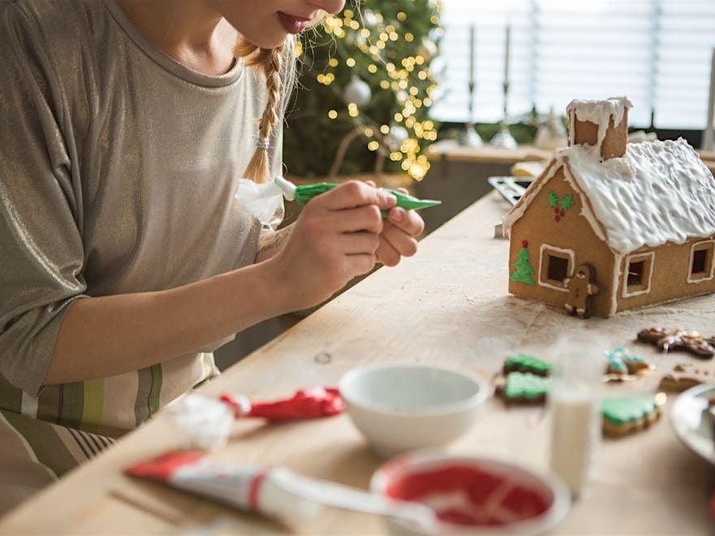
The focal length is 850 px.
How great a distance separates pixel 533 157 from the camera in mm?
2451

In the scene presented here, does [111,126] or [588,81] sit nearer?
[111,126]

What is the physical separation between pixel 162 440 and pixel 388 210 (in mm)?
429

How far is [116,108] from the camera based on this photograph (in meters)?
1.11

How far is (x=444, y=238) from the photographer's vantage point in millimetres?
1595

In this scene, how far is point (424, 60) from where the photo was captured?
10.3ft

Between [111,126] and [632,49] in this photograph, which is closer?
[111,126]

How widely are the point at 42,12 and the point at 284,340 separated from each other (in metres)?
0.51

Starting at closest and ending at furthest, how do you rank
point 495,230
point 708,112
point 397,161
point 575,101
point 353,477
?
point 353,477, point 575,101, point 495,230, point 708,112, point 397,161

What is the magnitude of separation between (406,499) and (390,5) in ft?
8.95

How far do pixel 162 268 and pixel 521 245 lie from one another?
1.71 feet

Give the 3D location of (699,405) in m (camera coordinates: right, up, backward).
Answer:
(0.32, -0.13, -0.79)

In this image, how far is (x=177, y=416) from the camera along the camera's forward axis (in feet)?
2.41

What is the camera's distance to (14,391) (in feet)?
3.69

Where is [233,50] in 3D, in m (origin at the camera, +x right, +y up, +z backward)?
(-0.19, 0.34, -1.31)

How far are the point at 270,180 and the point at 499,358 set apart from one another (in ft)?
1.94

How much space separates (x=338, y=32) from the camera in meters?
2.71

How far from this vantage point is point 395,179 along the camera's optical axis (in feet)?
9.82

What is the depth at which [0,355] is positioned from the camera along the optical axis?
0.99m

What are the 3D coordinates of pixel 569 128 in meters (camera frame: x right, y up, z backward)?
(0.30, 0.20, -1.19)

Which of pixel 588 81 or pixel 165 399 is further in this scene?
pixel 588 81

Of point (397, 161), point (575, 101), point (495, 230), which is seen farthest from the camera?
point (397, 161)

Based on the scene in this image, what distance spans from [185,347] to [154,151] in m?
0.31
